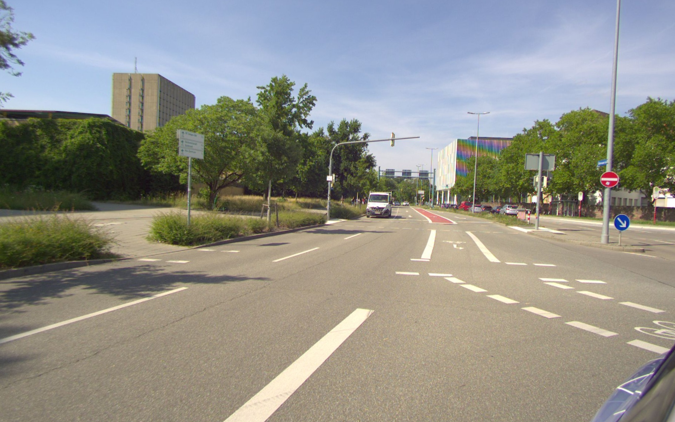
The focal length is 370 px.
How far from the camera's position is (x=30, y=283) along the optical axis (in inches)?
232

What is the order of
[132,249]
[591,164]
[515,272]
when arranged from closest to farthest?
[515,272], [132,249], [591,164]

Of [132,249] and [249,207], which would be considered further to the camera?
[249,207]

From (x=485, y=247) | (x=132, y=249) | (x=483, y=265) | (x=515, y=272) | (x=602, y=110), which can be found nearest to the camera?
(x=515, y=272)

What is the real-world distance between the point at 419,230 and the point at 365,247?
864 cm

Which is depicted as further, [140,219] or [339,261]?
[140,219]

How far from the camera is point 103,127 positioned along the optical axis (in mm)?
27091

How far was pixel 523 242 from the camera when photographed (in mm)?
14556

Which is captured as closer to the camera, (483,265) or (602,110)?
(483,265)

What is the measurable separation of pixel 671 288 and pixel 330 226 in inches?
608

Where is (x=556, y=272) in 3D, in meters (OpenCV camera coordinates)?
(4.81, 1.31, 8.17)

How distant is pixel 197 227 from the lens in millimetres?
11543

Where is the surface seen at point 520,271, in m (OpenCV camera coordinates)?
(4.01, 1.28, 8.16)

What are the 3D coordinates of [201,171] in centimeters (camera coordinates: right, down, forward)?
(-1047, -293, 2817)

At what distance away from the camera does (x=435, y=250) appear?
1158 cm

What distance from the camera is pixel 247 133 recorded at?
25582 millimetres

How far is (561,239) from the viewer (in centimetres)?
1599

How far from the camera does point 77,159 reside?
26.3 m

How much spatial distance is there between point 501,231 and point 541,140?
188 ft

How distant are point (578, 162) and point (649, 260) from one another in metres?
58.5

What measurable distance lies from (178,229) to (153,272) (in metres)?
4.16

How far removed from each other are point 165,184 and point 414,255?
2722 cm

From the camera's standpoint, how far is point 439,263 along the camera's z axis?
905 cm
